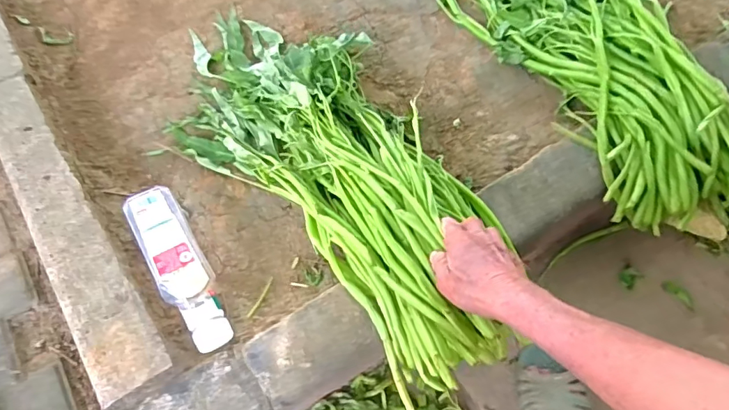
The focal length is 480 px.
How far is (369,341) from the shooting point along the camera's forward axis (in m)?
0.521

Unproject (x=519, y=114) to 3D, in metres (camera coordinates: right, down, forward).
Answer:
(0.218, -0.128, 0.694)

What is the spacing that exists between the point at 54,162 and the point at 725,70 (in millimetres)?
917

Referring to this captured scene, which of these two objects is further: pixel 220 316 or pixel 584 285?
pixel 584 285

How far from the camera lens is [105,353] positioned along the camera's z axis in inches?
19.82

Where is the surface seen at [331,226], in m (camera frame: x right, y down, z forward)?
(-0.038, 0.025, 0.550)

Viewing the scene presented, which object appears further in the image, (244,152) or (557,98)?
(557,98)

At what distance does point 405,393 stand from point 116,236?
0.400m

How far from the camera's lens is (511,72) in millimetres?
719

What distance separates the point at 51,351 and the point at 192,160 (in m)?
0.288

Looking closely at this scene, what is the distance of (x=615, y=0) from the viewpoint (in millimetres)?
673

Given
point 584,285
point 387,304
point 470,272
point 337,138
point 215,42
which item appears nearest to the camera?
point 470,272

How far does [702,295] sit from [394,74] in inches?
20.26

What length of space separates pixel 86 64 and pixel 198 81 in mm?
198

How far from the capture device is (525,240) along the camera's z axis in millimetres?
592

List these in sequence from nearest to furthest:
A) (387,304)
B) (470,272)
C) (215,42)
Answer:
(470,272)
(387,304)
(215,42)

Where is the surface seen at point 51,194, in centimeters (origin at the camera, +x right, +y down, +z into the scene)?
(-39.5, -1.3, 59.0)

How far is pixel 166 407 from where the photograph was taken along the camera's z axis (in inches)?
19.31

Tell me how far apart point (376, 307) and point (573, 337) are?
23.9cm

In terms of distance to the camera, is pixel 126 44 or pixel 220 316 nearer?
pixel 220 316

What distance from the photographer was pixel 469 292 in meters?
0.401

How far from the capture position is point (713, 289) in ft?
2.180

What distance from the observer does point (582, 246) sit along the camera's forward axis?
0.703m
